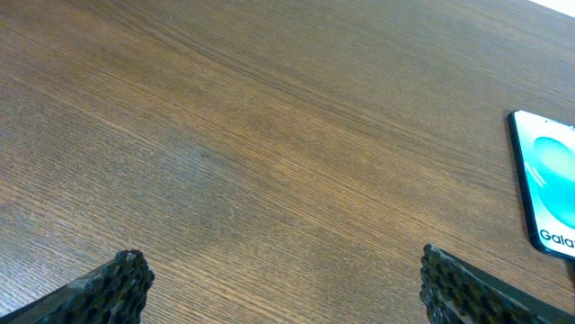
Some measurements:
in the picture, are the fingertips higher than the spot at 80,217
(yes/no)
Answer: No.
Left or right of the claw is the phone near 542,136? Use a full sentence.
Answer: The phone near 542,136 is positioned to the gripper's right.
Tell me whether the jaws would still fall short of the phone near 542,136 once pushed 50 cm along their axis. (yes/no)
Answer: no
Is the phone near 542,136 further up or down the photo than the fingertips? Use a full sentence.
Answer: The phone near 542,136 is further up in the photo.
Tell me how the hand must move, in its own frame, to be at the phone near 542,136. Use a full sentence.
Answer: The gripper should go 25.8 cm right, 3.3 cm down and 20.5 cm forward.
